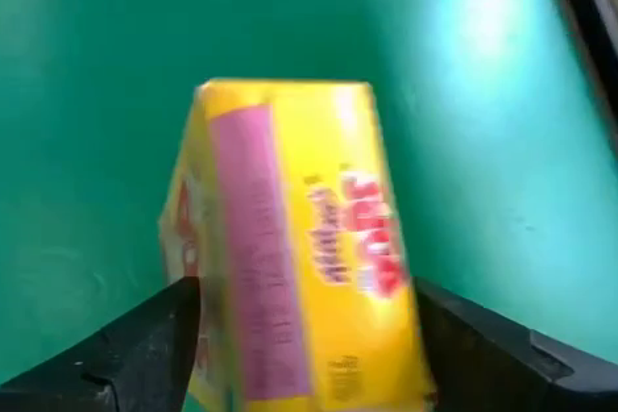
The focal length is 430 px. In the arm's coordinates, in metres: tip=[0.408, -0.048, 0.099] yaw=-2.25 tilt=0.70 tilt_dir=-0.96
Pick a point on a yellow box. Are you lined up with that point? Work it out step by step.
Yellow box: pixel (293, 256)
Where the gripper would land if it went straight down: (311, 298)
Offset right in the picture ≈ -0.013 m
Offset up in the picture ≈ 0.004 m
Picture right, in the arm's axes = (cos(yaw), sin(yaw)) = (cos(-2.25), sin(-2.25)) = (-0.628, -0.778)
Picture up, in the arm's axes = (-sin(yaw), cos(yaw)) = (0.778, -0.628)
Move = offset right × picture right + offset up × picture up = -0.013 × (-0.628, -0.778) + 0.004 × (0.778, -0.628) = (0.011, 0.008) m
Target = tip + move = (0.408, -0.048) + (0.011, 0.008) = (0.419, -0.040) m
Length of the move = √(0.011² + 0.008²) = 0.014 m
Lined up (within 0.02 m)? 0.014 < 0.02, so yes
